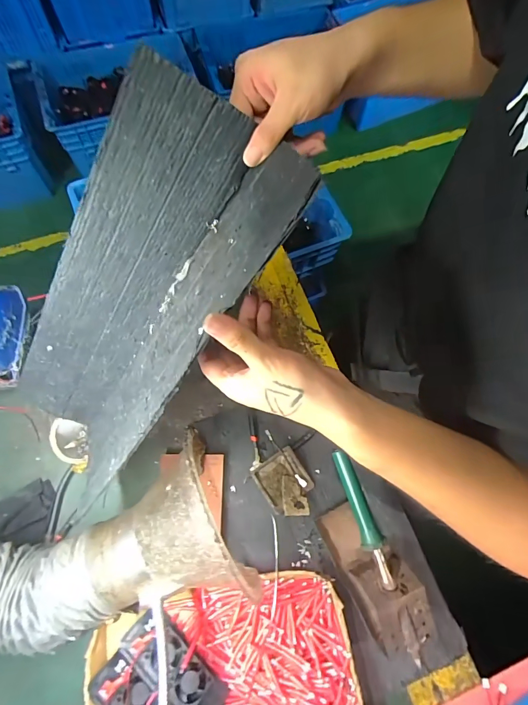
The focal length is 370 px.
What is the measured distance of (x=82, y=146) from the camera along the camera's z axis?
1.45m

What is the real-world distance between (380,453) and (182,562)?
0.823ft

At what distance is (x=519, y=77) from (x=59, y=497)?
0.69m

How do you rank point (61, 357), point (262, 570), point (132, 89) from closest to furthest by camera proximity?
point (132, 89)
point (61, 357)
point (262, 570)

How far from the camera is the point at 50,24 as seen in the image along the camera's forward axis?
1.43 meters

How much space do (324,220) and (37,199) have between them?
1.38 metres

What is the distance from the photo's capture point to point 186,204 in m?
0.34

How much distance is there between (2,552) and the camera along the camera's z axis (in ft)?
1.43

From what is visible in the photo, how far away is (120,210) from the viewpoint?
13.17 inches

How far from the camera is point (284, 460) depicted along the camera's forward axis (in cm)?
55.2

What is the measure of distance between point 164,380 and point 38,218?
5.596 ft

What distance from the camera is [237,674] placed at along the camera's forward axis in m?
0.45

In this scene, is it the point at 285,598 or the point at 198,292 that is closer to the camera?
the point at 198,292

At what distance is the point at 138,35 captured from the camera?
5.079ft

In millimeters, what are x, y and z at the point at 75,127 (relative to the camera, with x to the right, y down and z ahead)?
(-704, -841, 1375)

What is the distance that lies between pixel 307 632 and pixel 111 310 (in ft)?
1.52

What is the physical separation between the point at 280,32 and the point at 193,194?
1888mm

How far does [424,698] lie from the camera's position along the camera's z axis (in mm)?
470

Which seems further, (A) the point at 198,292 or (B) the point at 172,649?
(B) the point at 172,649

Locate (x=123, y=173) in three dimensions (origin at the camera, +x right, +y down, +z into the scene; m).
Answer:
(-0.120, -0.152, 0.312)

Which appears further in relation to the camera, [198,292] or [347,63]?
[198,292]

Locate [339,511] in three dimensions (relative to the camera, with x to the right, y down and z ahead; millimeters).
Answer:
(111, 232, 537)

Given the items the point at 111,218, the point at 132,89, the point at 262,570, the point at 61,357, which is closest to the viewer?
the point at 132,89
